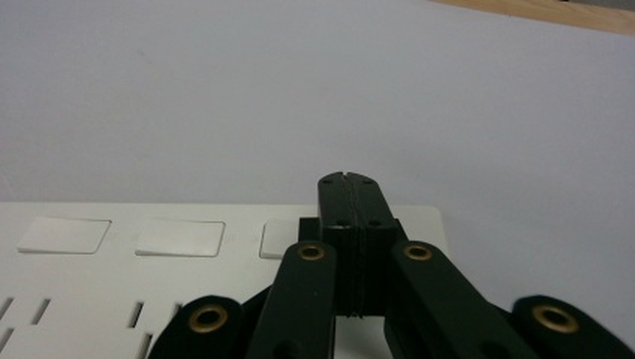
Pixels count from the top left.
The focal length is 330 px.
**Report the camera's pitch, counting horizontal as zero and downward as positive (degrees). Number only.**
51

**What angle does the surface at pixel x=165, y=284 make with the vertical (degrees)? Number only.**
90

